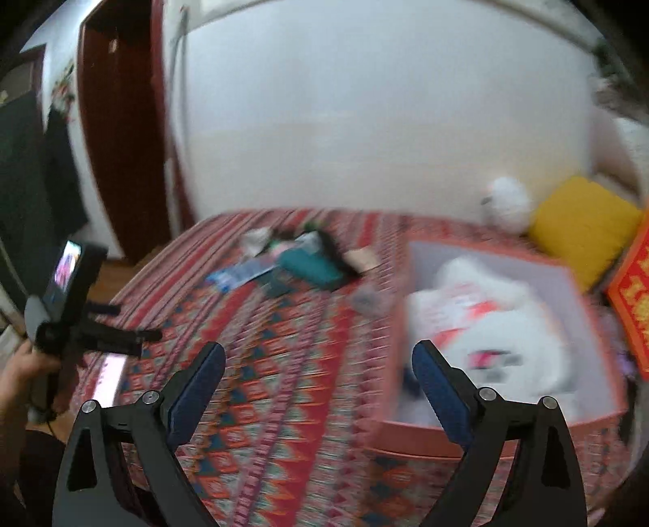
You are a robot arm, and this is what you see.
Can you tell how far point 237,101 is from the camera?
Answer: Around 28 inches.
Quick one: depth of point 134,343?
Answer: Around 8 inches.
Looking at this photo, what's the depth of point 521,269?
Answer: Around 14 inches.
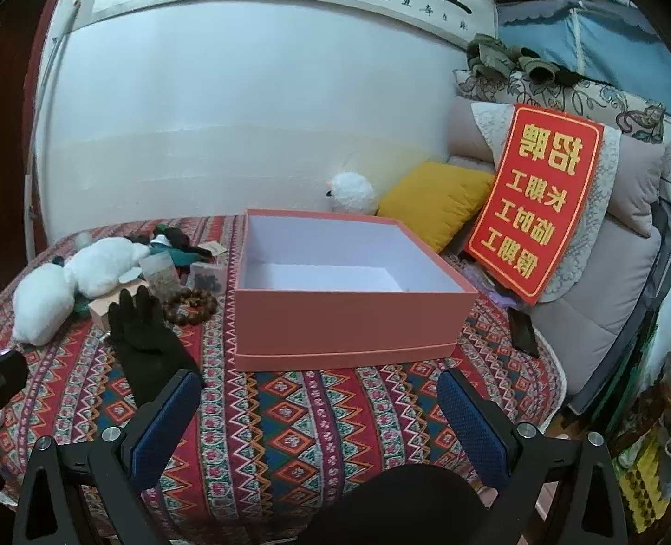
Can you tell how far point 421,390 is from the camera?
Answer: Around 16 inches.
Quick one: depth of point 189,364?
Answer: Around 13 inches.
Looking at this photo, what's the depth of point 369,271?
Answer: Around 27 inches.
